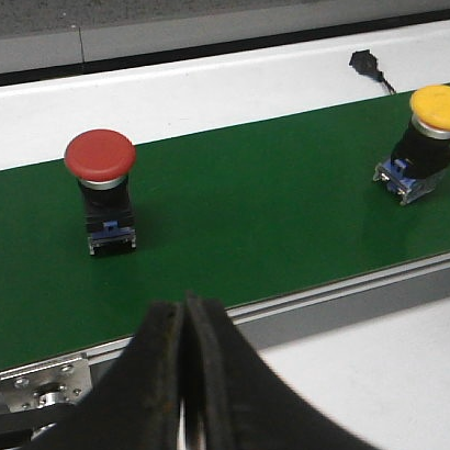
**Question:** The arm must reach the red button near (100, 155), starting from the yellow button near (445, 108); which direction across the image is that, right or left?
**Answer:** left

**Question:** Should I advise someone starting from the yellow button near (445, 108) to search to the right in the image for the red button near (100, 155)?
**Answer:** no

